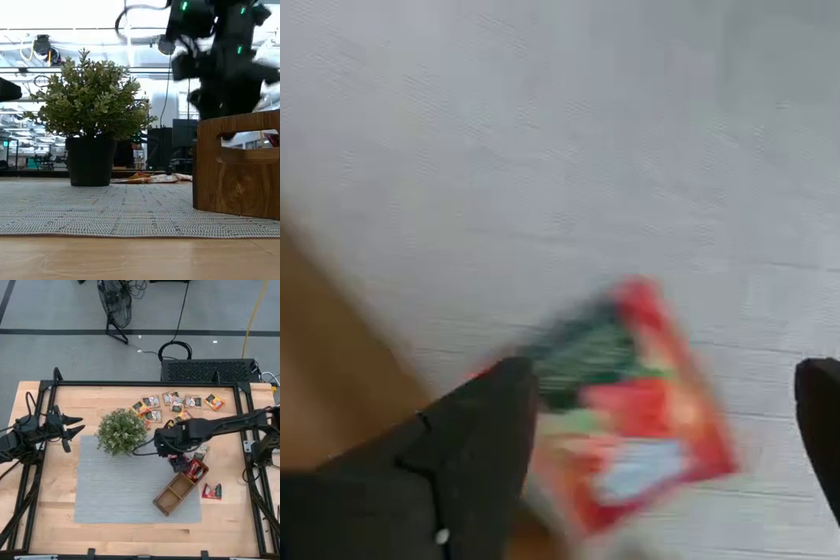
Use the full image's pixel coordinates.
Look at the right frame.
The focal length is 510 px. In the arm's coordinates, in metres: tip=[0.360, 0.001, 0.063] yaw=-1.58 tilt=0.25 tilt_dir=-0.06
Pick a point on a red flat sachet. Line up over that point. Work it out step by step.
Red flat sachet: at (622, 407)
Going straight down, the gripper lands at: (647, 316)
Error right in the picture ≈ -0.009 m
Error up in the picture ≈ -0.033 m
Picture right, in the arm's axes = (cos(yaw), sin(yaw)) = (cos(-1.58), sin(-1.58)) = (-0.009, -1.000)
Picture up, in the arm's axes = (-sin(yaw), cos(yaw)) = (1.000, -0.009)
Move = error right × picture right + error up × picture up = -0.009 × (-0.009, -1.000) + (-0.033) × (1.000, -0.009) = (-0.033, 0.009) m
New position = tip + move = (0.360, 0.001) + (-0.033, 0.009) = (0.327, 0.010) m
Length of the move = √((-0.033)² + 0.009²) = 0.034 m
Lined up before moving (within 0.02 m)? 0.034 ≥ 0.02, so no
